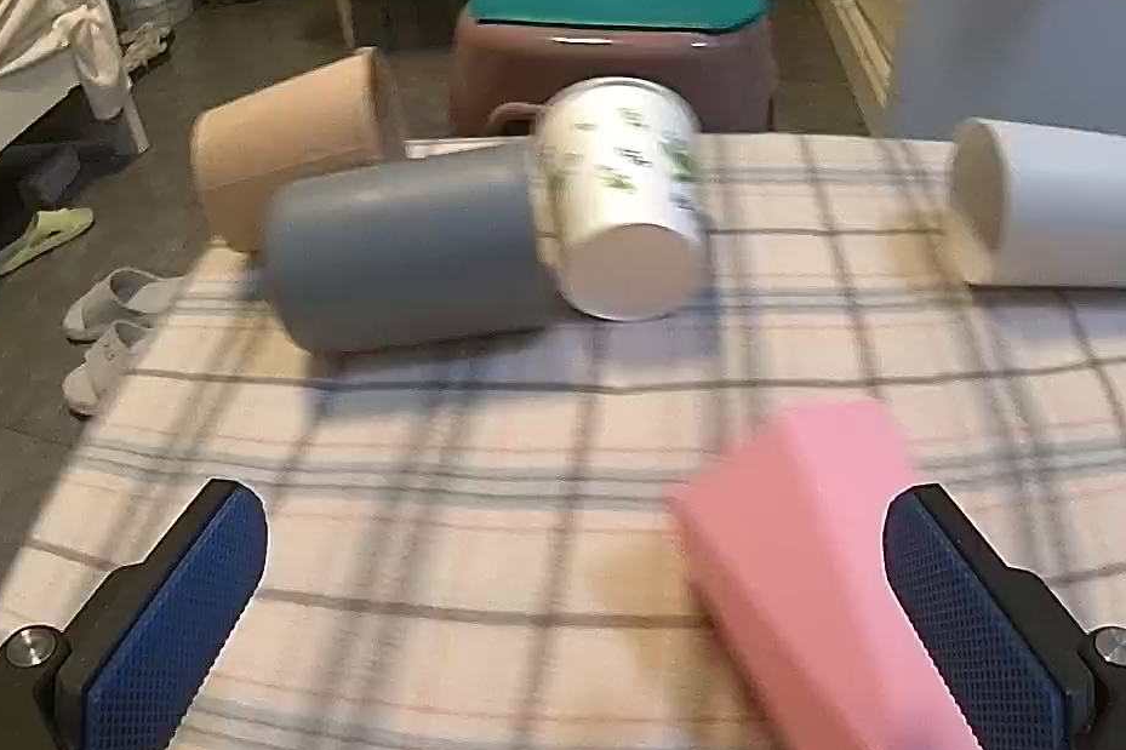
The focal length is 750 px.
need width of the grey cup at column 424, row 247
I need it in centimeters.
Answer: I'd put it at 6.7 cm.
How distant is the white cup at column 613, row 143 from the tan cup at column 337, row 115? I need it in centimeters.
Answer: My estimate is 11.9 cm.
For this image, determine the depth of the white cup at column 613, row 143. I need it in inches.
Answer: Roughly 11.3 in.
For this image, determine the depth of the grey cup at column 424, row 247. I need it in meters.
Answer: Maybe 0.253 m.
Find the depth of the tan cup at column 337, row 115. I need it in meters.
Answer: About 0.303 m from the camera.
